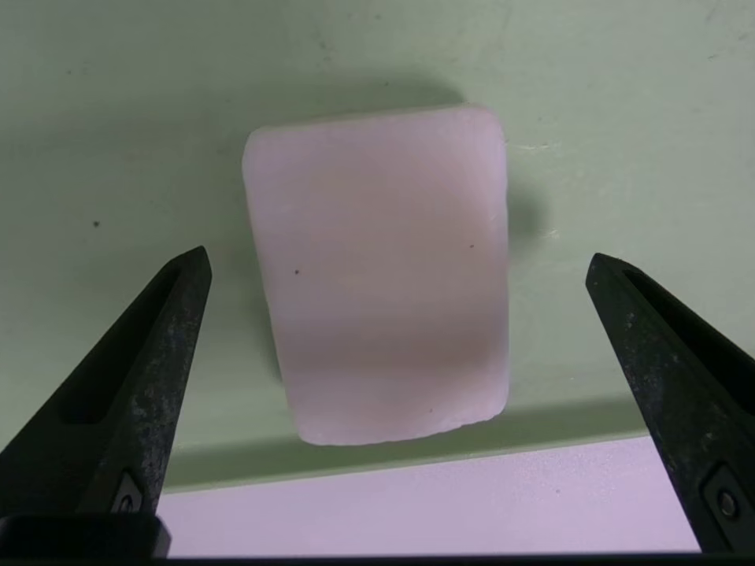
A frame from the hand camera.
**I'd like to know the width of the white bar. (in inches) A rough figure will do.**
2 inches.

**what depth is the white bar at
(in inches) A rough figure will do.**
5 inches.

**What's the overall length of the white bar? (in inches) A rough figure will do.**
3 inches.

